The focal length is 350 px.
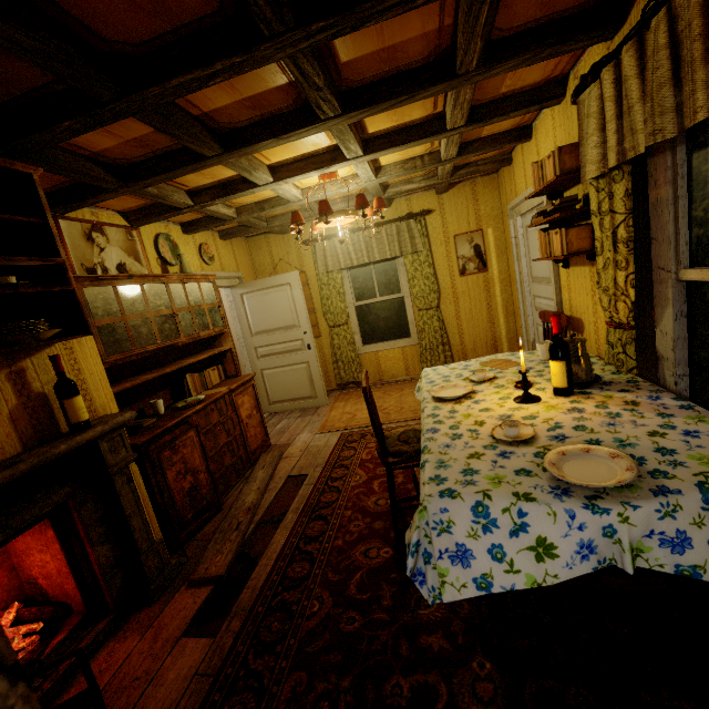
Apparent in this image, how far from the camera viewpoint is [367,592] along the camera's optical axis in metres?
2.05

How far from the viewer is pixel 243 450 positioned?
3.90 m

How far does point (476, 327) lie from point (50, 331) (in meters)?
5.25

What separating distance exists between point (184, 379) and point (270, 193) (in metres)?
2.25

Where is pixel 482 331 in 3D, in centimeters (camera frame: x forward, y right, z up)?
(569, 205, 36)

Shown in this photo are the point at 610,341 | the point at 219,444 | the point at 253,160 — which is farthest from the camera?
the point at 219,444

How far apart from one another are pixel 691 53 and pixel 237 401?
401 centimetres

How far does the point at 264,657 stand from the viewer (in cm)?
180

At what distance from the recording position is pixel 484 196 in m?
5.26

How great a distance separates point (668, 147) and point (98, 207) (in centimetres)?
426

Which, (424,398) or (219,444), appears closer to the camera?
(424,398)

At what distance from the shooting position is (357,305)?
6.03 metres

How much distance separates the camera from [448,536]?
135cm

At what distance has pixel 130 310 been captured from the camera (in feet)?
9.42

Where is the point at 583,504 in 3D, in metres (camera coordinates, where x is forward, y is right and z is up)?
(1.19, 0.77, -0.50)

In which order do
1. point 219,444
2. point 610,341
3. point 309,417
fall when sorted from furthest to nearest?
point 309,417
point 219,444
point 610,341

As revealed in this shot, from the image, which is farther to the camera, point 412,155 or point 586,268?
point 412,155

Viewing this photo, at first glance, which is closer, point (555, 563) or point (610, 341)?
point (555, 563)

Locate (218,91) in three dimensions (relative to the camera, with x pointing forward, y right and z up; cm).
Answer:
(197, -76, 146)

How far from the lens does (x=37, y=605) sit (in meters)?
2.24

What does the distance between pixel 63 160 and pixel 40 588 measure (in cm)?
267

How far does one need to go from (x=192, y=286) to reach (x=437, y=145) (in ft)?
9.51

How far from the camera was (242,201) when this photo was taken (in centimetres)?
404
